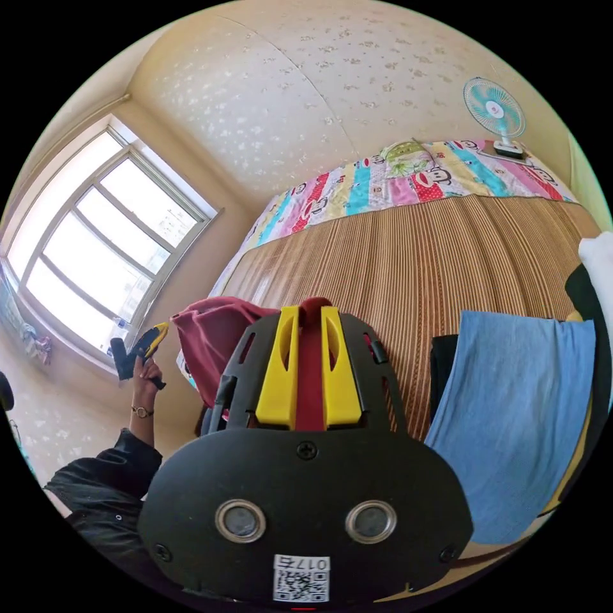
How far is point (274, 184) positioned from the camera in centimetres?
153.2

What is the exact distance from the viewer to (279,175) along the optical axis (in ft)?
4.724

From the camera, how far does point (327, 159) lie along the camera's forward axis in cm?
118.6

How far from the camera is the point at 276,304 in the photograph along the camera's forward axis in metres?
0.768

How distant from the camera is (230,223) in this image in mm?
1767

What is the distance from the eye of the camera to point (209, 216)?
5.537 ft

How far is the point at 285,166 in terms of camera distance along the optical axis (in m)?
1.336

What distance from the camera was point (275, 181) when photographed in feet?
4.919

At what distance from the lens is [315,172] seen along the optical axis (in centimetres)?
133.0
